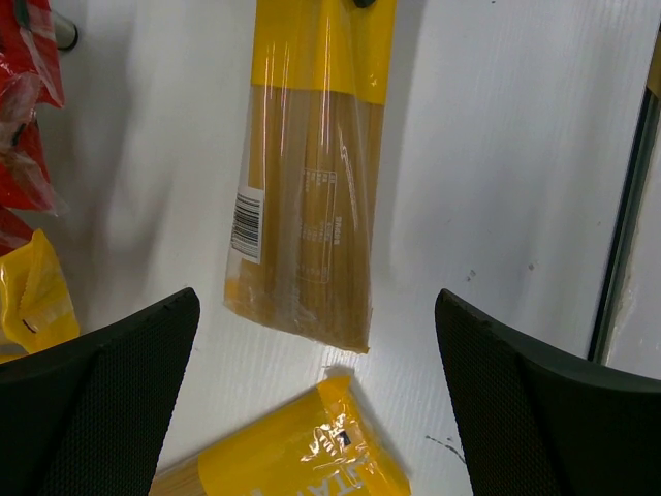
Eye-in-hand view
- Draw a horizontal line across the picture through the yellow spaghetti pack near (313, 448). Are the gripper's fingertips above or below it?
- above
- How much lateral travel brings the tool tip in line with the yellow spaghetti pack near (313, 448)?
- 0.005 m to the left
